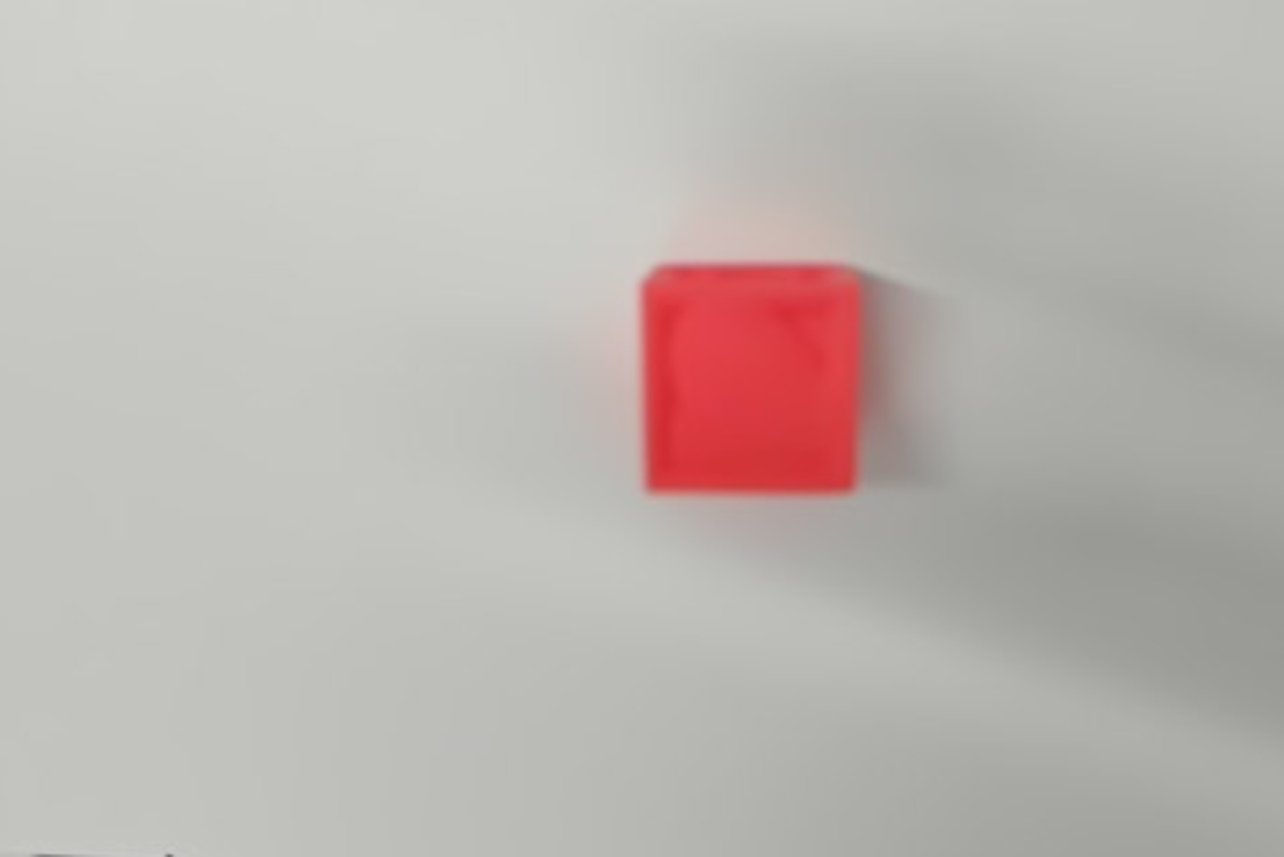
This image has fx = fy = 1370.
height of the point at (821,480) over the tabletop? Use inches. 2.1 in
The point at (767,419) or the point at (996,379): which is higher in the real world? the point at (767,419)
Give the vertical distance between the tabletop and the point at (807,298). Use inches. 2.0 in
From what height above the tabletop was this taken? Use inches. 15.4 in
